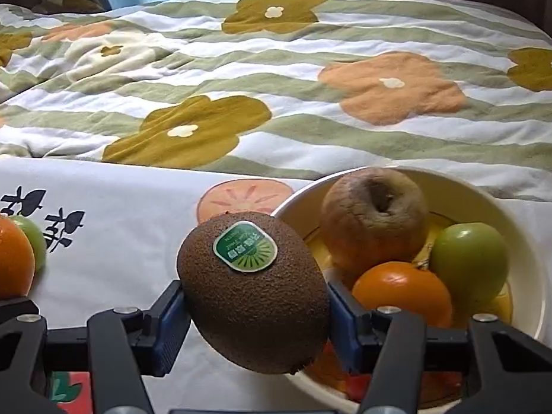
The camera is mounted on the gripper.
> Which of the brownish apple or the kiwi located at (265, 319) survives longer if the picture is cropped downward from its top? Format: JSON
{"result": "the kiwi"}
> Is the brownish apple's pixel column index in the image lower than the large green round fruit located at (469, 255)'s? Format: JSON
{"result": "yes"}
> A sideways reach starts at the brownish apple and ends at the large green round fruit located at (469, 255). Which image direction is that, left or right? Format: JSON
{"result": "right"}
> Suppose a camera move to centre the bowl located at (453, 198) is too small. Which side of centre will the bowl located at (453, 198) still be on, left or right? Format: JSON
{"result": "right"}
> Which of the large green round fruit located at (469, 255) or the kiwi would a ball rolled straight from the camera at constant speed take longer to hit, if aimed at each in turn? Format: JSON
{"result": "the large green round fruit"}
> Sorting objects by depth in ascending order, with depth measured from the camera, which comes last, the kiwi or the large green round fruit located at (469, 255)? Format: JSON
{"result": "the large green round fruit"}
